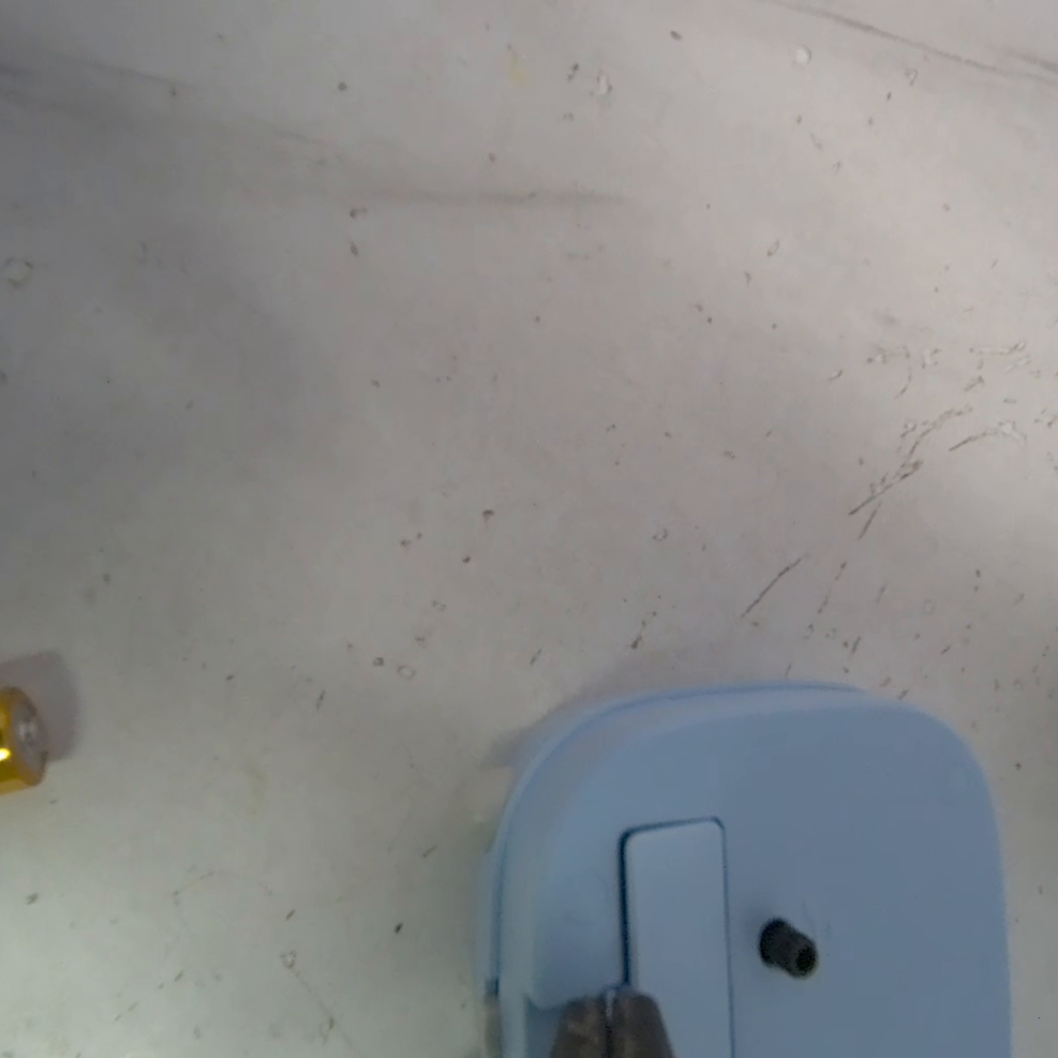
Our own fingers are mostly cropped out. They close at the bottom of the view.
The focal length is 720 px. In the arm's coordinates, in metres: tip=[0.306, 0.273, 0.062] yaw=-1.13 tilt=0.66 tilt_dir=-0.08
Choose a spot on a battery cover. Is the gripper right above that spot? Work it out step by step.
Battery cover: pixel (674, 892)
Spot straight below the gripper: (521, 936)
Offset right in the picture ≈ 0.011 m
Offset up in the picture ≈ 0.017 m
Picture right, in the arm's axes = (cos(yaw), sin(yaw)) = (cos(-1.13), sin(-1.13)) = (0.427, -0.904)
Picture up, in the arm's axes = (-sin(yaw), cos(yaw)) = (0.904, 0.427)
Move = offset right * picture right + offset up * picture up = 0.011 * (0.427, -0.904) + 0.017 * (0.904, 0.427) = (0.020, -0.003) m
Target = tip + move = (0.306, 0.273) + (0.020, -0.003) = (0.326, 0.270) m
Distance to move = sqrt(0.020^2 + (-0.003)^2) = 0.02022 m
Lined up (within 0.02 m)? 0.02022 >= 0.02, so no
